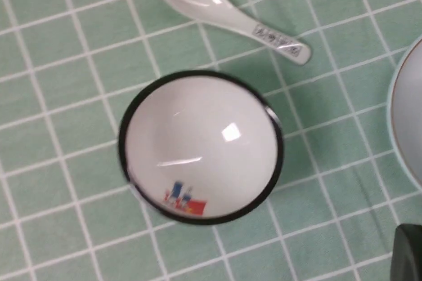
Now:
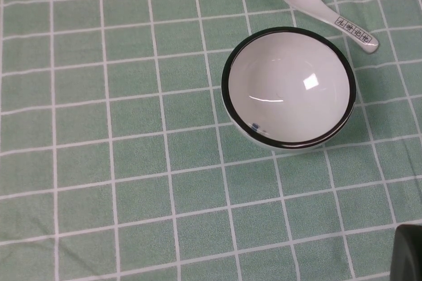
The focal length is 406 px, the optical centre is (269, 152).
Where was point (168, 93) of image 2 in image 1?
[70, 156]
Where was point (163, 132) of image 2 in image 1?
[75, 203]
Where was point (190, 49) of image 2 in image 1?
[85, 96]
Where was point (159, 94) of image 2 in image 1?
[60, 158]
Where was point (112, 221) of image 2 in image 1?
out of view
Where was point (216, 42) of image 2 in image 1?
[114, 80]
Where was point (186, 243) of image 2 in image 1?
out of view
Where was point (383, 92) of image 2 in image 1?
[323, 111]
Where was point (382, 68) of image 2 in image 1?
[319, 81]
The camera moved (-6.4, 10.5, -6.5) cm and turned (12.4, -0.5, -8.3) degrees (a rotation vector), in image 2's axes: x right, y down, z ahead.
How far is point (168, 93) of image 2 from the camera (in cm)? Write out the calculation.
Same point in image 1: (70, 156)
Lens distortion: small
Corrected for the turn = (70, 156) rotated by (-12.4, 0.5, 8.3) degrees = (66, 216)
Shift in y = 216 - 93 = 123 px
Pixels from centre = 216 - 152 = 64 px
Depth = (focal length * move down - pixels from centre * move ahead) / shift = (406 * 10.5 - 64 * (-6.5)) / 123 = (4263 - (-416)) / 123 = 4679 / 123 = 38.0 cm
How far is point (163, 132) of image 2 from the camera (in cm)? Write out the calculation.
Same point in image 1: (75, 203)
Lens distortion: small
Corrected for the turn = (75, 203) rotated by (-12.4, 0.5, 8.3) degrees = (59, 265)
Shift in y = 265 - 132 = 133 px
Pixels from centre = 265 - 152 = 113 px
Depth = (focal length * move down - pixels from centre * move ahead) / shift = (406 * 10.5 - 113 * (-6.5)) / 133 = (4263 - (-734.5)) / 133 = 4997.5 / 133 = 37.6 cm
